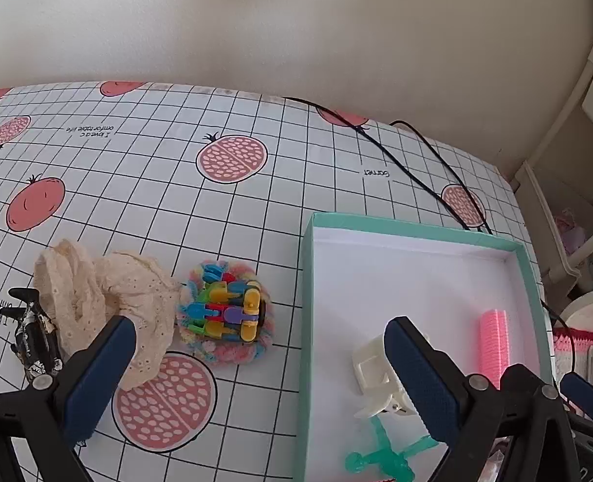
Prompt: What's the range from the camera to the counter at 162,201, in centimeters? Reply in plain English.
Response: The counter at 162,201 lies at roughly 22.7 cm from the camera.

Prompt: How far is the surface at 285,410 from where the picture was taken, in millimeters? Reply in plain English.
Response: From where the picture was taken, the surface at 285,410 is about 165 mm away.

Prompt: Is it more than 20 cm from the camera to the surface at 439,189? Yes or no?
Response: yes

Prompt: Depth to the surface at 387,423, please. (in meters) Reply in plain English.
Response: The z-distance from the camera to the surface at 387,423 is 0.166 m.

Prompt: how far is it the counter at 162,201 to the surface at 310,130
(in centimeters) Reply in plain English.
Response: The straight-line distance between the counter at 162,201 and the surface at 310,130 is 17.7 cm.

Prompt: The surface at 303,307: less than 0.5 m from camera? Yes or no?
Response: yes

